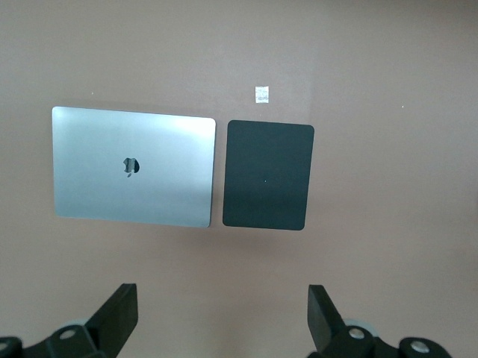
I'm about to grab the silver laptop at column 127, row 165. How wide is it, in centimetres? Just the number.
20.6
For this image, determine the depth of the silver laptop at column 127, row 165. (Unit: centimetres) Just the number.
54.5
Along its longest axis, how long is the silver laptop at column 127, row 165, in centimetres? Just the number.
30.5
